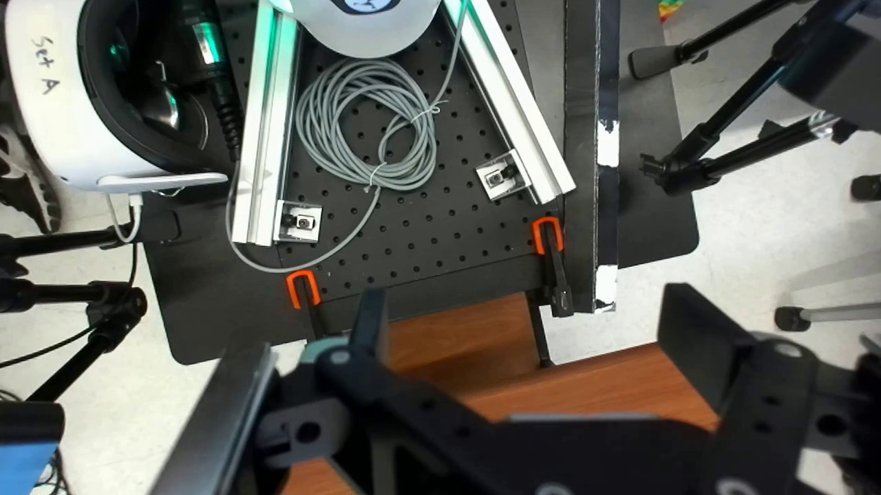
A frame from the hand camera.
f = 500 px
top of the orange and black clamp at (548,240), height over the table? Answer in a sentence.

It reaches 0.047 metres.

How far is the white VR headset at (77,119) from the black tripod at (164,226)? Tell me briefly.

Best guess: 0.173 metres.

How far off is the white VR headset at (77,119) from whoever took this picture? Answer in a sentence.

The depth is 0.402 metres.

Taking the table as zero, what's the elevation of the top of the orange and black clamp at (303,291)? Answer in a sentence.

It reaches 0.026 metres.

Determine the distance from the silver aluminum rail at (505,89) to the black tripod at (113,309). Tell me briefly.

Looks like 0.455 metres.

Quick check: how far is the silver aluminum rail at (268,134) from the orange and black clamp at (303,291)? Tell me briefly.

Approximately 0.170 metres.

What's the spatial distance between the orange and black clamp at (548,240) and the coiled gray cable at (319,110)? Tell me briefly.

roughly 0.281 metres

